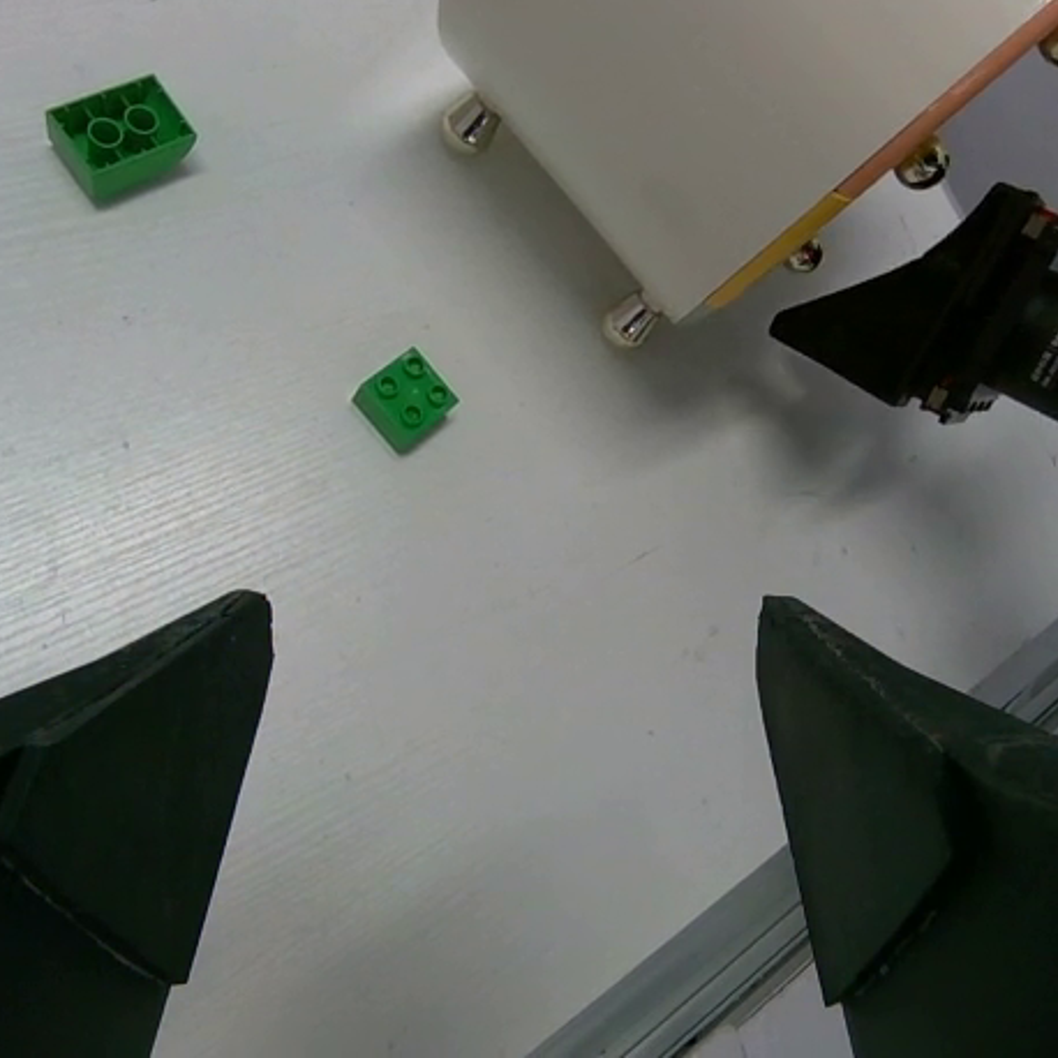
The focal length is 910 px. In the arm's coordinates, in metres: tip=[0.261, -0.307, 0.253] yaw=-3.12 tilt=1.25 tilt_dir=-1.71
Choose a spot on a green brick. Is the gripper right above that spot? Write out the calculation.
Green brick: at (121, 135)
Spot straight below the gripper: (265, 729)
Offset right in the image ≈ -0.085 m
Offset up in the image ≈ 0.230 m
Image right, in the arm's axes = (cos(yaw), sin(yaw)) = (cos(-3.12), sin(-3.12)) = (-1.000, -0.022)
Image up, in the arm's axes = (-sin(yaw), cos(yaw)) = (0.022, -1.000)
Move = offset right * image right + offset up * image up = -0.085 * (-1.000, -0.022) + 0.230 * (0.022, -1.000) = (0.090, -0.228) m
Target = tip + move = (0.261, -0.307) + (0.090, -0.228) = (0.351, -0.535) m
Distance to move = sqrt(0.090^2 + (-0.228)^2) = 0.245 m
Lined up (within 0.02 m)? 0.245 >= 0.02, so no
